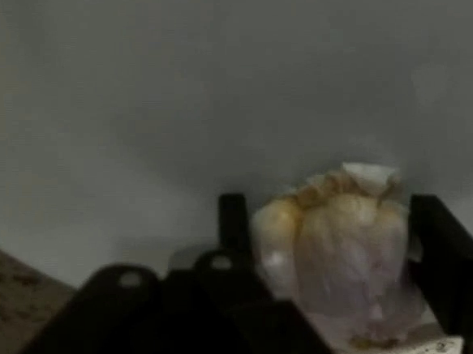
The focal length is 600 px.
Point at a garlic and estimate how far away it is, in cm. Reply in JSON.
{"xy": [352, 262], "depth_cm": 14.4}
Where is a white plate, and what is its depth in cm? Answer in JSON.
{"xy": [180, 53], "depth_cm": 13.0}
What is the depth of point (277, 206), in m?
0.155
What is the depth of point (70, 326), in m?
0.104
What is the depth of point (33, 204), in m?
0.149
